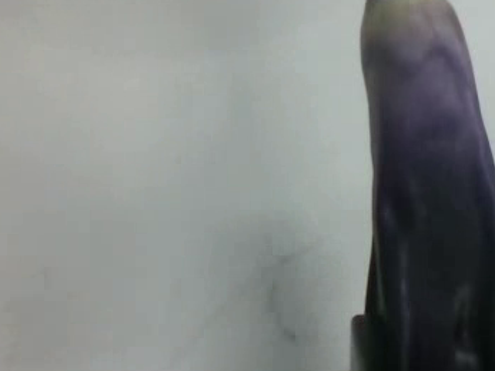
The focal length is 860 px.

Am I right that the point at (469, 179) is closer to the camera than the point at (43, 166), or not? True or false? true
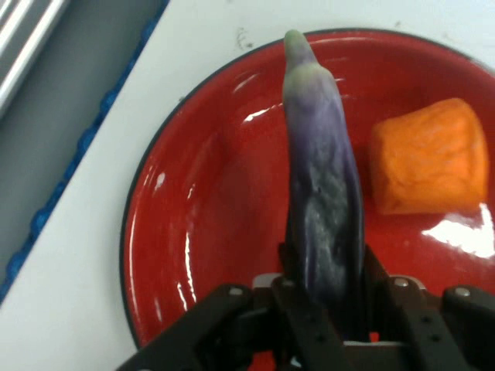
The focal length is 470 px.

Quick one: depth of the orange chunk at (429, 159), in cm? 23.0 centimetres
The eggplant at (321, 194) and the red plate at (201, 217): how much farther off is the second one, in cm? 12.7 centimetres
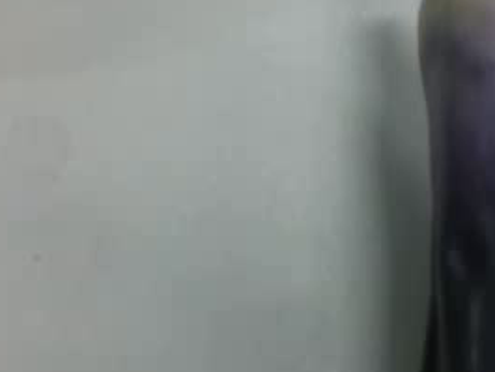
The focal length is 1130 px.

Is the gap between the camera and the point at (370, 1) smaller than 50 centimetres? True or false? true
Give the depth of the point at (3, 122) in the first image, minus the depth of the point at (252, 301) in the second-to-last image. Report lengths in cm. 18.5 centimetres
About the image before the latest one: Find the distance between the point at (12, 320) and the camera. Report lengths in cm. 27.8 centimetres
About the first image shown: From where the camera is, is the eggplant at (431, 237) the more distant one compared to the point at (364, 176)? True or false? false
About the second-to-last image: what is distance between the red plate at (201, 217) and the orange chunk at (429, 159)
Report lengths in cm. 13.0 centimetres
